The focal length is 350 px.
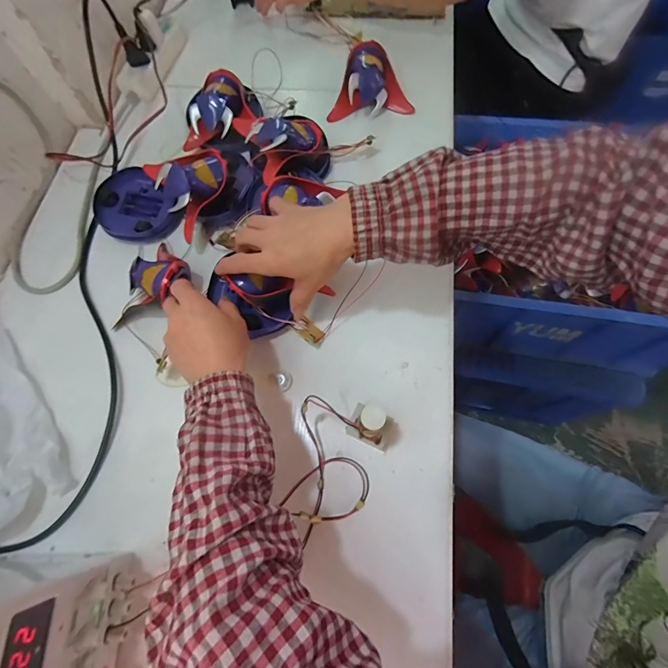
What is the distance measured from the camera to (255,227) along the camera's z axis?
0.360 m

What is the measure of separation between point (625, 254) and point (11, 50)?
2.467 feet

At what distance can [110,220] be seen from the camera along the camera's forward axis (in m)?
0.474

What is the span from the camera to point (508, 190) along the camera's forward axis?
268mm

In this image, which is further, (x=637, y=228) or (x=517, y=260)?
(x=517, y=260)

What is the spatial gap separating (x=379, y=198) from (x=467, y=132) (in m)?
0.541

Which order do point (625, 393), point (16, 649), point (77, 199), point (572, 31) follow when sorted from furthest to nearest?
point (625, 393) → point (572, 31) → point (77, 199) → point (16, 649)

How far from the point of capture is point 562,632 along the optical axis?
0.366 meters

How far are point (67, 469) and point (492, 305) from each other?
1.990 ft

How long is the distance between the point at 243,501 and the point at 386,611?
204 mm

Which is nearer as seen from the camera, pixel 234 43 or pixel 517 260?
pixel 517 260

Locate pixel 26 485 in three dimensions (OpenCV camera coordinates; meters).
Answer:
(-0.311, 0.154, 0.355)

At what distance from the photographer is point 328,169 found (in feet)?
1.665

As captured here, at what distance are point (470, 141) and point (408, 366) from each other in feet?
1.775

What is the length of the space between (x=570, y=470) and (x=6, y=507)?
68.0 centimetres

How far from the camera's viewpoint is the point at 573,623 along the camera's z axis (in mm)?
363

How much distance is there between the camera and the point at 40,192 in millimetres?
514

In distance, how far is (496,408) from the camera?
3.410 feet

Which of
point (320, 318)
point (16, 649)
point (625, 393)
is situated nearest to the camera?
point (16, 649)

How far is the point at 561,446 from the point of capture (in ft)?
3.333

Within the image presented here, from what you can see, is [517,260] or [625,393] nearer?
[517,260]

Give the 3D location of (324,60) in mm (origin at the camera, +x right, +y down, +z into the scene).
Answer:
(-16, -480, 615)

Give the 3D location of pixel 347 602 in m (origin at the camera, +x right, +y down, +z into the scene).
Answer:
(0.013, 0.248, 0.325)
